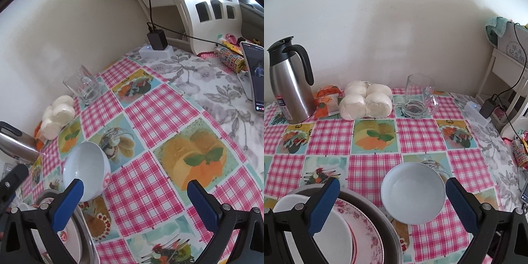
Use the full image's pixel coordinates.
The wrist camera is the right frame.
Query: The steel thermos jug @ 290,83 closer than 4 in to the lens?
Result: no
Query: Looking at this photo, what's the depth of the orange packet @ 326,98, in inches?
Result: 14.6
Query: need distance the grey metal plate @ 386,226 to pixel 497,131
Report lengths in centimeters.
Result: 51.3
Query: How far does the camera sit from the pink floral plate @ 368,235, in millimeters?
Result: 160
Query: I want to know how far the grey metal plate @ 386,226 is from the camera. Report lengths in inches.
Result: 6.3
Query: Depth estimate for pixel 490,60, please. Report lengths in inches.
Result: 17.0
